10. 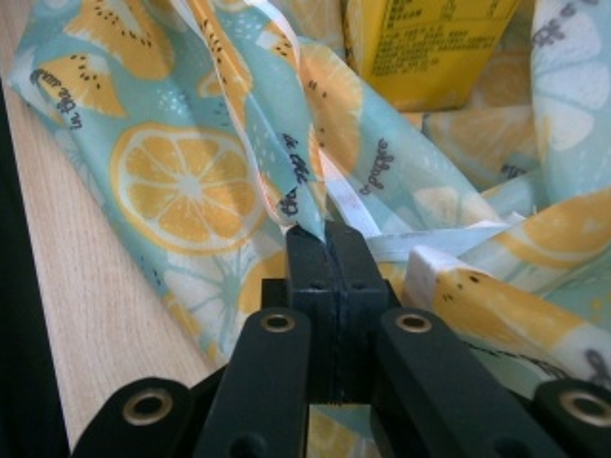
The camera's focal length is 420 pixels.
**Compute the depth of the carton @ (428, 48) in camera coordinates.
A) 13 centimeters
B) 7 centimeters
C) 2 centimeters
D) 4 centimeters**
A) 13 centimeters

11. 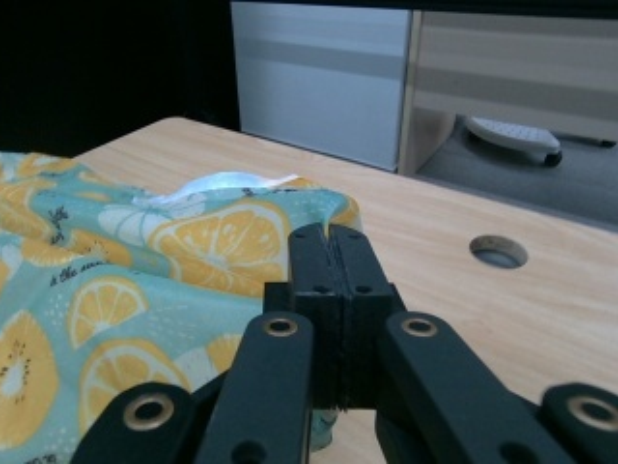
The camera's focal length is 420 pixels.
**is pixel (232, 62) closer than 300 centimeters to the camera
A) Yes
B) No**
A) Yes

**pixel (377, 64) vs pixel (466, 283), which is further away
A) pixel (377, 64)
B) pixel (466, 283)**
A) pixel (377, 64)

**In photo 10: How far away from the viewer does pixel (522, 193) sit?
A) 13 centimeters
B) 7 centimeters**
A) 13 centimeters

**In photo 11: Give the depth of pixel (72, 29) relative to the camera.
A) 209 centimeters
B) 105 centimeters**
B) 105 centimeters

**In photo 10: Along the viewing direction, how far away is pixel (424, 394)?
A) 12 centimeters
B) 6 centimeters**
B) 6 centimeters

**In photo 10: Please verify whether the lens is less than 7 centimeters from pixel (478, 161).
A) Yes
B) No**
B) No

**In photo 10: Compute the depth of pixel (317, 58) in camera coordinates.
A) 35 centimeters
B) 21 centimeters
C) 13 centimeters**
C) 13 centimeters

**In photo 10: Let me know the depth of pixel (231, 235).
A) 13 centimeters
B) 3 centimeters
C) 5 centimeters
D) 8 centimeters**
A) 13 centimeters

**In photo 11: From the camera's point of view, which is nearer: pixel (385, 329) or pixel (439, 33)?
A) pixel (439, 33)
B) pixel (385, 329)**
B) pixel (385, 329)

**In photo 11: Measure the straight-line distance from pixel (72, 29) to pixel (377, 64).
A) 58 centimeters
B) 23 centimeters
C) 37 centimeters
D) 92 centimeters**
D) 92 centimeters

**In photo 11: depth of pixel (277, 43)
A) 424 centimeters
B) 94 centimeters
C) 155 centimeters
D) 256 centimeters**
C) 155 centimeters

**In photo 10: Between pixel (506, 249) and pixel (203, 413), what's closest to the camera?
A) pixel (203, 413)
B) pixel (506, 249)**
A) pixel (203, 413)

